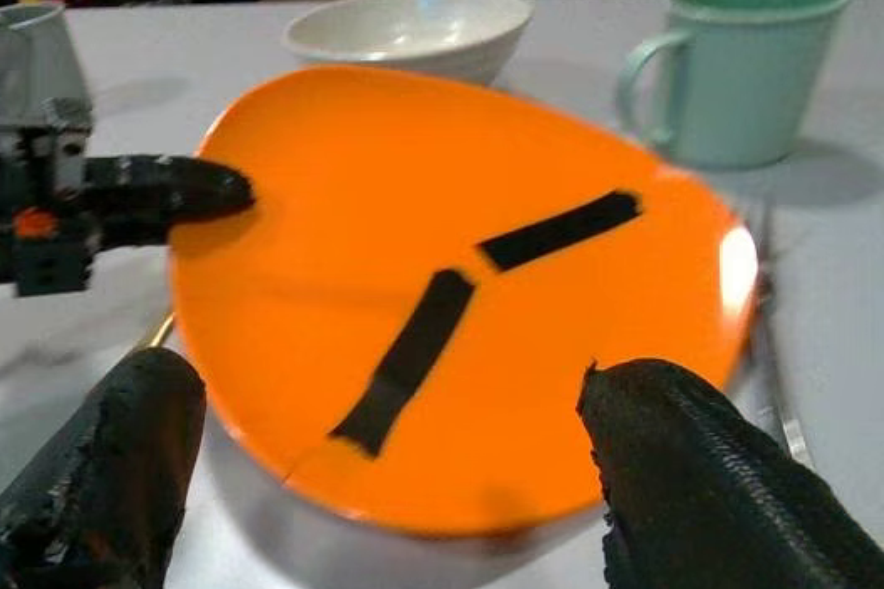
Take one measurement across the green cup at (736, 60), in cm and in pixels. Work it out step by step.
Real span: about 8.1 cm
Endpoints: (664, 32), (811, 90)
Span in pixels = sqrt((811 - 664)^2 + (90 - 32)^2) = 158 px
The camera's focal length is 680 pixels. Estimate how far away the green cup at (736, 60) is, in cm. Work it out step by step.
Distance = focal length * real span / span in pixels = 680 * 8.1 / 158 = 34.9 cm
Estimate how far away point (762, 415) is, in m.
0.24
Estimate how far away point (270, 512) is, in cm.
23.6
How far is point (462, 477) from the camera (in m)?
0.22
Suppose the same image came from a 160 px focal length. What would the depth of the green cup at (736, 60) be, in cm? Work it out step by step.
Distance = focal length * real span / span in pixels = 160 * 8.1 / 158 = 8.2 cm
